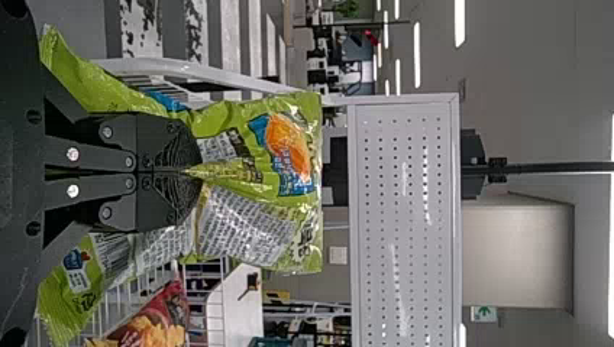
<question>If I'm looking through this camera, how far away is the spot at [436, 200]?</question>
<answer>about 56.8 cm</answer>
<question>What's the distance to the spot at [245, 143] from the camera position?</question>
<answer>about 20.8 cm</answer>
